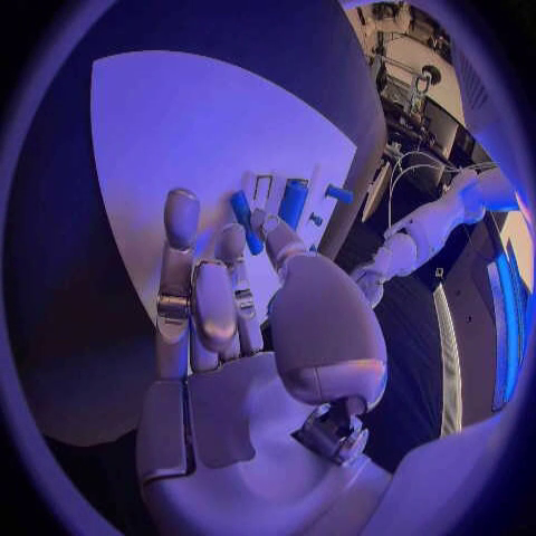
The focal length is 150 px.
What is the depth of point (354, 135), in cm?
22.0
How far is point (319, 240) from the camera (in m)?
0.37
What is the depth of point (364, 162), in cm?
33.7
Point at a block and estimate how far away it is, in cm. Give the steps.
Pixel: (295, 200)
Opposite edges: (282, 200), (304, 206)
Span in the image = sqrt((304 - 282)^2 + (206 - 200)^2) = 23 px
True span: about 2.4 cm
Distance from the camera = focal length * true span / span in the image = 150 * 2.4 / 23 = 15.7 cm
